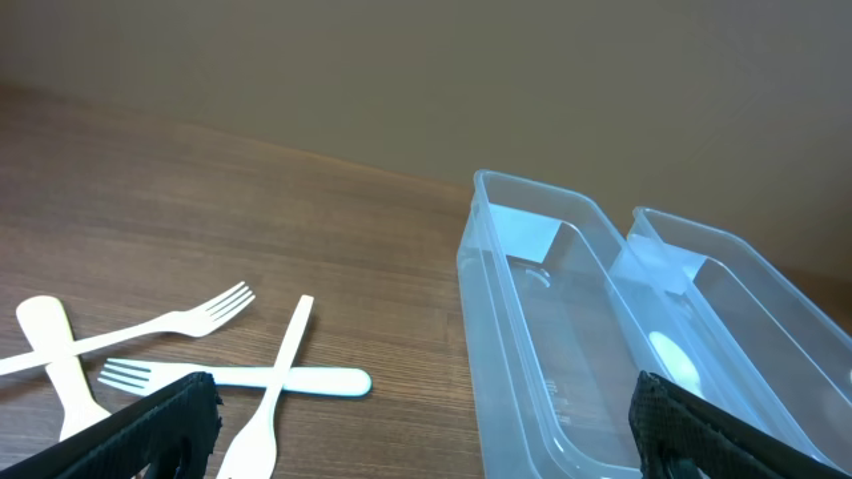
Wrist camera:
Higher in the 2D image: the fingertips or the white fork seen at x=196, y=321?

the white fork seen at x=196, y=321

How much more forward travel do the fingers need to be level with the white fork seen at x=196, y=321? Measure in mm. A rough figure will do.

175

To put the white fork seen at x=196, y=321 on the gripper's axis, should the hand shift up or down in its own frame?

down

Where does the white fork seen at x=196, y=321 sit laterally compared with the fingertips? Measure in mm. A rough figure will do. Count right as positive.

-162

